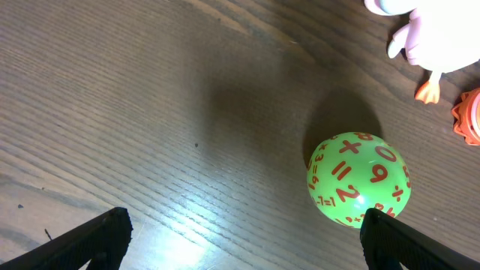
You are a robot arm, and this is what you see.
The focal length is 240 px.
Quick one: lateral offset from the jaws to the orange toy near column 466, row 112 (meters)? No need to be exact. I'd say 0.18m to the right.
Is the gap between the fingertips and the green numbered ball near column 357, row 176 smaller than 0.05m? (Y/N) N
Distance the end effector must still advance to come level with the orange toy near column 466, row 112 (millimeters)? The orange toy near column 466, row 112: 114mm.
